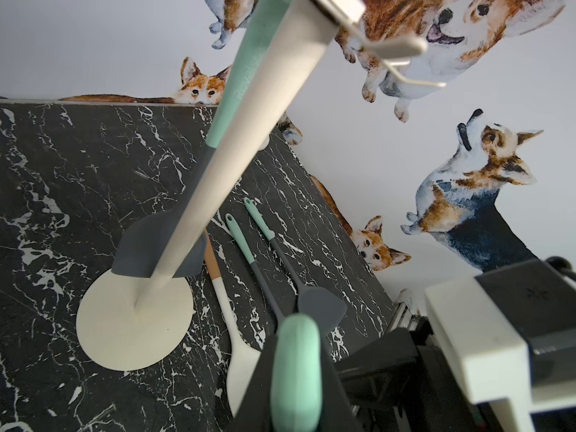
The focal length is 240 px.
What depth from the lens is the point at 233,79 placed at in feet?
0.454

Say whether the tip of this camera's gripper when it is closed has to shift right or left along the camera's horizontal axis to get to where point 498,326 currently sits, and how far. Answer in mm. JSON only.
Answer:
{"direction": "right", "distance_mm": 67}

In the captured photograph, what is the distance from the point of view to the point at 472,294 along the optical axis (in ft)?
0.292

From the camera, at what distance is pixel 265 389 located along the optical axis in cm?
6.9

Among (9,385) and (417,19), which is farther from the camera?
(417,19)

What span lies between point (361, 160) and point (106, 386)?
0.666m

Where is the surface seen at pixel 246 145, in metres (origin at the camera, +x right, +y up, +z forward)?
(-0.021, 0.033, 0.123)

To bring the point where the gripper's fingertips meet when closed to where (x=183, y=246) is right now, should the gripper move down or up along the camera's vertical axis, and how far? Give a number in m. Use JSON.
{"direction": "up", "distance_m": 0.026}

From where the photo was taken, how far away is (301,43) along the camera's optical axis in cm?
8.8

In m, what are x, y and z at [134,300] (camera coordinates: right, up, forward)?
(-0.214, -0.110, 0.345)

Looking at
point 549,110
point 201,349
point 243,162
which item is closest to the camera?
point 243,162

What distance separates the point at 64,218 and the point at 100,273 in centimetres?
8.9

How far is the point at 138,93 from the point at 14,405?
0.496 meters

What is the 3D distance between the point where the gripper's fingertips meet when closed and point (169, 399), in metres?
0.328

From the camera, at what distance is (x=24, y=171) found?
345 mm

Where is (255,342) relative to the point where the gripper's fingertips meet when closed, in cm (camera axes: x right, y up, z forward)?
(-5.9, -15.3, 32.2)

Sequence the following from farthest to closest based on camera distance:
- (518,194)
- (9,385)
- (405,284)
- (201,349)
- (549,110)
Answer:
(405,284) → (518,194) → (549,110) → (201,349) → (9,385)

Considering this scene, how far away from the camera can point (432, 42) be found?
1.677ft

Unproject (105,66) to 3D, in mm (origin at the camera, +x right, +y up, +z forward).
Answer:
(-326, 250, 436)

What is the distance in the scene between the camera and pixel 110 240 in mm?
367

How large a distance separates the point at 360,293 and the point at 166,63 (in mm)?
667

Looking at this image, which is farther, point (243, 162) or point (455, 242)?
point (455, 242)

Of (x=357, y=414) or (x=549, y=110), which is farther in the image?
(x=549, y=110)

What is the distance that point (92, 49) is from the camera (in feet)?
1.321

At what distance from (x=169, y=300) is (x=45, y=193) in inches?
8.68

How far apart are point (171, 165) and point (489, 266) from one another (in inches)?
28.80

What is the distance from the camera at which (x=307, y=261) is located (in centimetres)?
57.5
